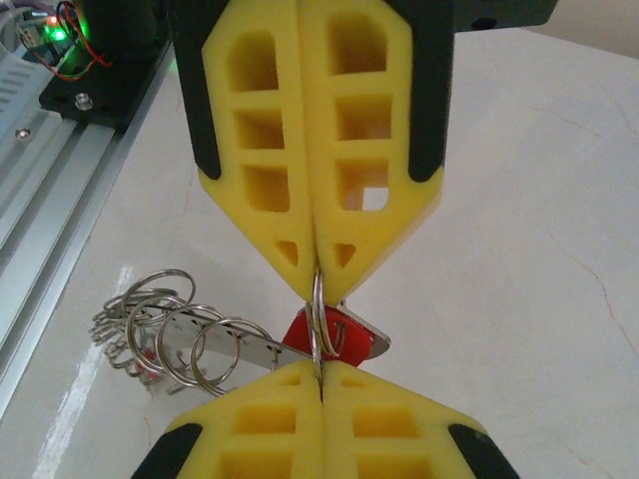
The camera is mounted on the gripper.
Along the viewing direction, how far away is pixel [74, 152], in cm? 30.3 centimeters
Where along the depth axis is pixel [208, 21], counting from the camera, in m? 0.073 meters
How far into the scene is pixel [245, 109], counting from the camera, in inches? 3.0 inches
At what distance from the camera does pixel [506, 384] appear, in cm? 27.1 centimeters
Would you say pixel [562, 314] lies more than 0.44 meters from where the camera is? no
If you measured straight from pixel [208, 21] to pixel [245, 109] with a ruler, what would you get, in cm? 1.7 centimeters
